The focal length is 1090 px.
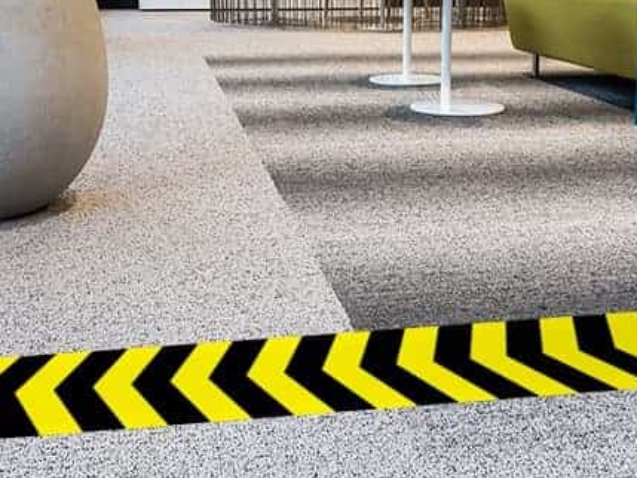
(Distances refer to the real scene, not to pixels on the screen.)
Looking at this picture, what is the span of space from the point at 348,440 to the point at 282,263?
785mm

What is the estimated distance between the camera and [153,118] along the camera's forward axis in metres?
3.90

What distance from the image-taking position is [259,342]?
177 centimetres

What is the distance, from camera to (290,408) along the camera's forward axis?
154 cm

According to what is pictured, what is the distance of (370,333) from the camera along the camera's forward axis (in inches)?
71.1

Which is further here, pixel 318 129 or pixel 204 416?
pixel 318 129

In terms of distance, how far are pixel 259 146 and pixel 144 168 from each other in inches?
18.0

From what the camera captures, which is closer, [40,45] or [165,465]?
[165,465]

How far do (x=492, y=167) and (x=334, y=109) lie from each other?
1.19 m

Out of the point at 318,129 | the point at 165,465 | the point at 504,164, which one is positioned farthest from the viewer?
the point at 318,129

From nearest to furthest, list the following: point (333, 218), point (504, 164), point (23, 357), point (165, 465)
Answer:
point (165, 465) < point (23, 357) < point (333, 218) < point (504, 164)

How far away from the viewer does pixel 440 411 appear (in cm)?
152

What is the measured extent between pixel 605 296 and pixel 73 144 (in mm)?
1214

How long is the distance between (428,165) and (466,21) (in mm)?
5084

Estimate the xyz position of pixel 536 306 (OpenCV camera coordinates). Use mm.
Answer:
(390, 122, 1921)

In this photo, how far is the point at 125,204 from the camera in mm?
2676

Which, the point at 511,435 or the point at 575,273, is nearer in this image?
the point at 511,435

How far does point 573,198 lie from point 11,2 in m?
1.38

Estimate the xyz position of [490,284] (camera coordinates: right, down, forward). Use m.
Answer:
(0.33, 0.09, 2.05)

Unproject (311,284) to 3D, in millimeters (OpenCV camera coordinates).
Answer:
(-12, 84, 2059)

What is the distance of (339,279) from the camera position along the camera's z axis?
6.84 ft

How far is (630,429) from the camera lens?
1.45m

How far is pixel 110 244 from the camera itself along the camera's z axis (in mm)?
2334
